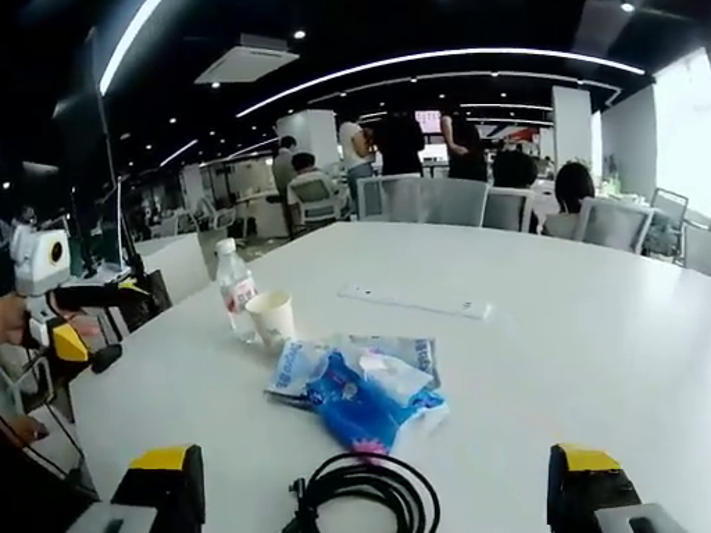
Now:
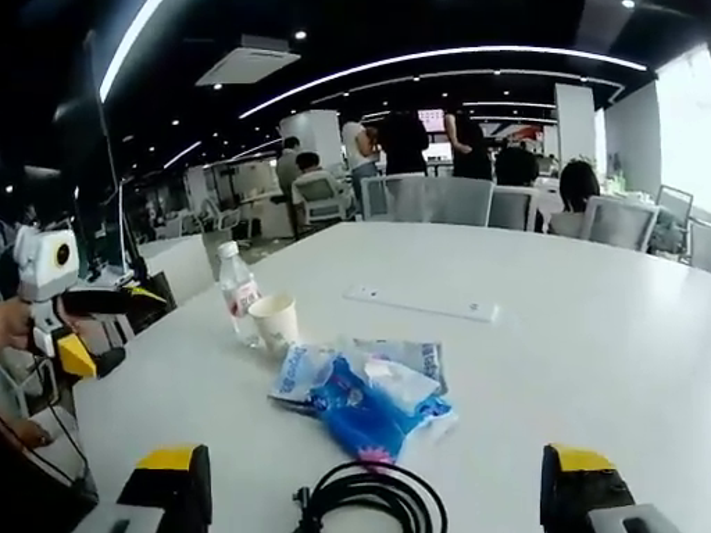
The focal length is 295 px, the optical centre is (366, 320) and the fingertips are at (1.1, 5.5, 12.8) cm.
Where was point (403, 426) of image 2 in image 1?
[397, 417]
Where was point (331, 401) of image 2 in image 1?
[326, 395]
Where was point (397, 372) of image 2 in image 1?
[392, 366]
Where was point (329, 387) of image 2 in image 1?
[325, 382]
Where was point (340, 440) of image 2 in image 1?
[336, 433]
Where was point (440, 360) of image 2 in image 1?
[433, 355]
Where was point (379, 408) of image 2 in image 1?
[374, 401]
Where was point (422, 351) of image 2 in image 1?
[416, 347]
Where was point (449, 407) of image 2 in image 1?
[442, 400]
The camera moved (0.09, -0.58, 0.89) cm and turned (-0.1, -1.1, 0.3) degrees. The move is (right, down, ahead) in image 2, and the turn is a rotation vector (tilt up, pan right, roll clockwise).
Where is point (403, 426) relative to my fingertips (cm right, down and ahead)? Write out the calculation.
Same point in image 1: (397, 417)
Lens distortion: small
Corrected for the turn = (397, 417) rotated by (0.1, 1.1, -0.3) degrees = (403, 416)
Shift in y = 416 − 426 = -10 px
Pixels from centre = 416 − 320 = 96 px
Depth = (focal length × move down − pixels from centre × move ahead) ÷ shift = (295 × (-0.58) − 96 × 0.89) ÷ (-10) = (-171.1 − 85.44) ÷ (-10) = -256.54 ÷ (-10) = 25.7 cm
Right of the camera ≈ 3.4 cm
Down from the camera ≈ 9.8 cm
Offset = (right, down, depth) − fingertips = (3.4, 9.8, 25.7) − (1.1, 5.5, 12.8) = (2.3, 4.3, 12.9) cm
Would the fingertips close on that exact spot? no
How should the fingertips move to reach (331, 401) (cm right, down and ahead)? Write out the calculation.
Same point in image 1: (326, 395)
Lens distortion: small
Corrected for the turn = (326, 395) rotated by (0.1, 1.1, -0.3) degrees = (332, 394)
Shift in y = 394 − 401 = -7 px, too small to triangulate
Estimated depth ≈ 31.8 cm
Right of the camera ≈ -3.9 cm
Down from the camera ≈ 9.1 cm
Offset = (right, down, depth) − fingertips = (-3.9, 9.1, 31.8) − (1.1, 5.5, 12.8) = (-5.0, 3.6, 19.0) cm
Would the fingertips close on that exact spot? no
